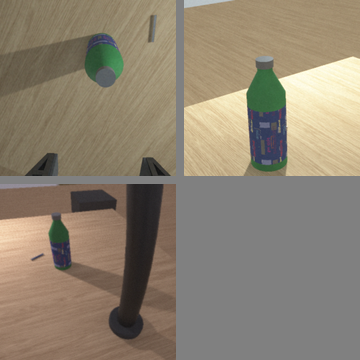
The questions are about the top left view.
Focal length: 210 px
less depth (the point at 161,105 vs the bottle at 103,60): The bottle at 103,60
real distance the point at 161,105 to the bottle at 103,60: 29.1 cm
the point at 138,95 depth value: 54.7 cm
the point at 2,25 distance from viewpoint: 48.9 cm
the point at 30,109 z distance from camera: 57.3 cm
